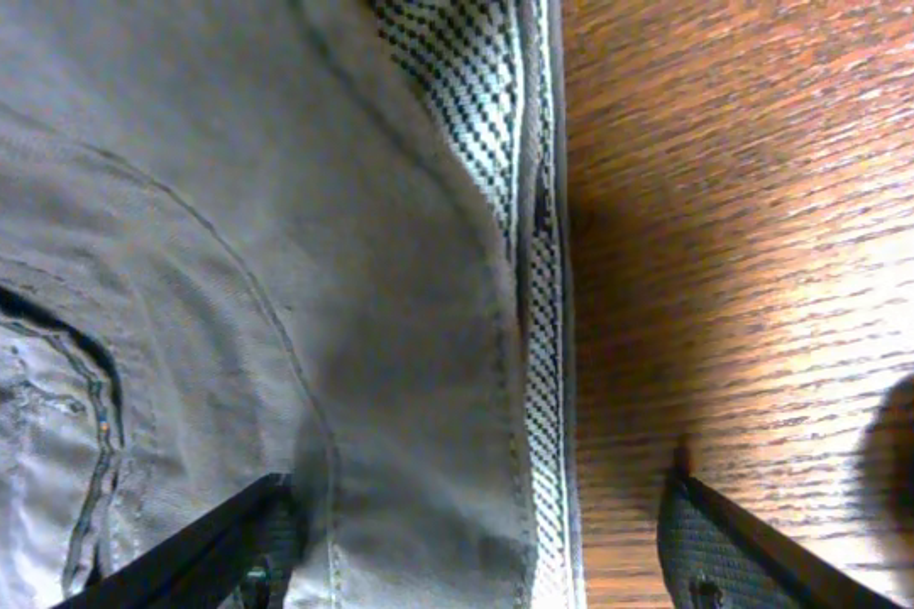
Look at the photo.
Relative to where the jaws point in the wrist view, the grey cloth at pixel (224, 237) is 0.04 m up.
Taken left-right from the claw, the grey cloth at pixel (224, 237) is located 0.05 m left.
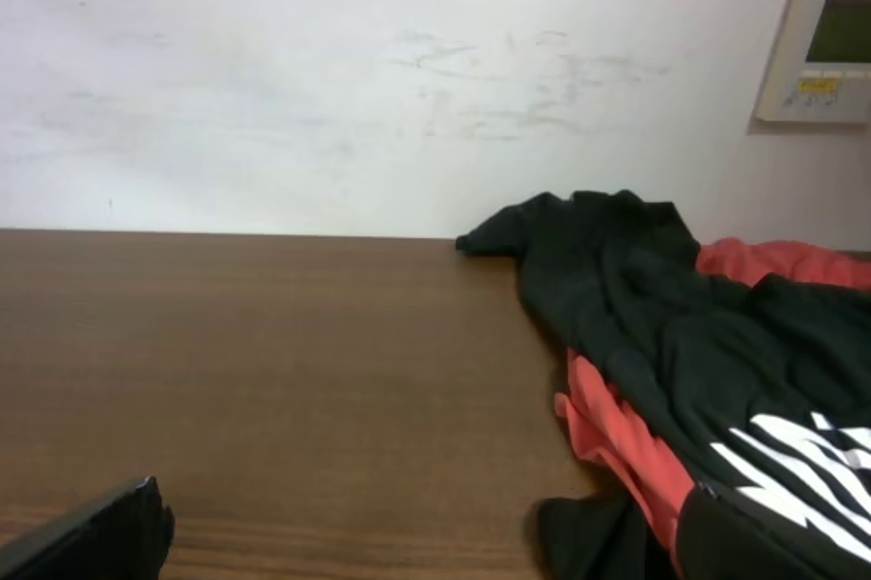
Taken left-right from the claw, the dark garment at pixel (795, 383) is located 0.23 m right.
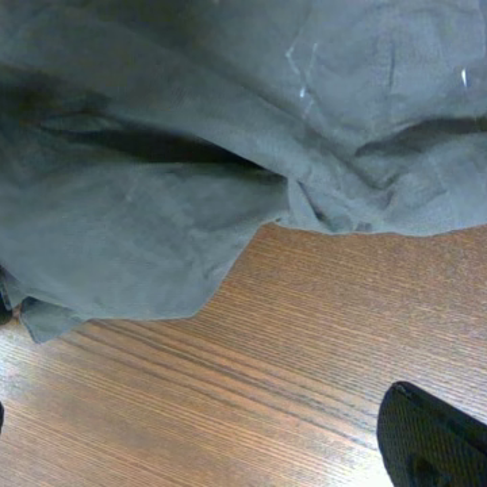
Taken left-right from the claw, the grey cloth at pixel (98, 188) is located 0.05 m left.
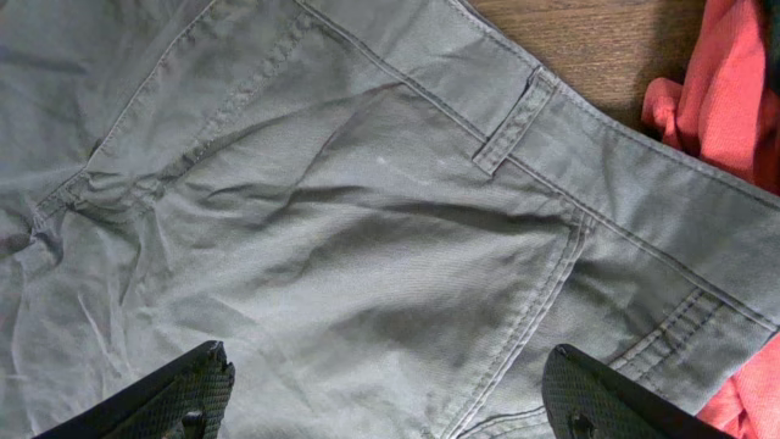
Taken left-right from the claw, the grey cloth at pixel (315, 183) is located 0.04 m left.
